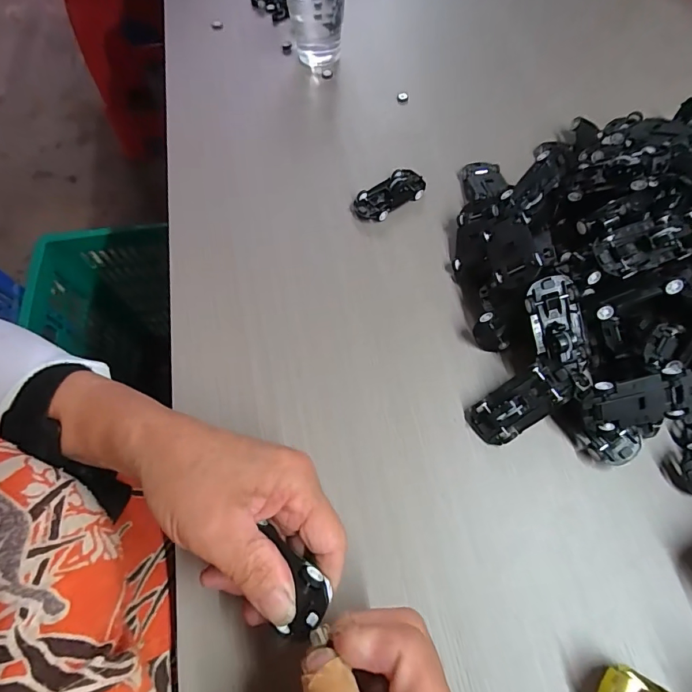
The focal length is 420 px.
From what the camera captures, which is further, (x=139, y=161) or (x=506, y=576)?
(x=139, y=161)

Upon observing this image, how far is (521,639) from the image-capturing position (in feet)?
0.73

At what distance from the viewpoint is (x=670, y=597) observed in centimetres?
23.5

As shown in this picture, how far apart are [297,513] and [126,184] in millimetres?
1592

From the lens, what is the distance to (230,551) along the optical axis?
180mm

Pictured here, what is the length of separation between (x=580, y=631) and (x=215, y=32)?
62.1 cm

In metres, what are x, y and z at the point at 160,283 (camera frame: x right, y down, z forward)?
(-0.403, -0.136, 0.911)

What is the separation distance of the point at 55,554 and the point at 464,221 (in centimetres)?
32.1

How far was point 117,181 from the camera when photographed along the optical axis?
1453 millimetres

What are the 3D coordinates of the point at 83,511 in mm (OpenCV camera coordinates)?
(-128, 81, 206)

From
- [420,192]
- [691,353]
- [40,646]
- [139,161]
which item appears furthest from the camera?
[139,161]

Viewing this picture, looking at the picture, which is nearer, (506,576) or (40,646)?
(40,646)

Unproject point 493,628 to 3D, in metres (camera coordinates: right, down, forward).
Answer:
(0.079, 0.152, 0.226)

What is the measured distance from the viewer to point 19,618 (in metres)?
0.15

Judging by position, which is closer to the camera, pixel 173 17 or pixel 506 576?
pixel 506 576

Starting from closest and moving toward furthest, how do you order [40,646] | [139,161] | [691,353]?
[40,646] < [691,353] < [139,161]

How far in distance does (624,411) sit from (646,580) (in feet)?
0.31

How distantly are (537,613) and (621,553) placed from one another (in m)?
0.06

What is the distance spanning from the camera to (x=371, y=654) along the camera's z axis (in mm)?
165

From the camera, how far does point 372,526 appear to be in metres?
0.26

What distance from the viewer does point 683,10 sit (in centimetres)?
46.9

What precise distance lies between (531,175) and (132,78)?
1.26 meters

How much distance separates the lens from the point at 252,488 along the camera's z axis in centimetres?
19.4
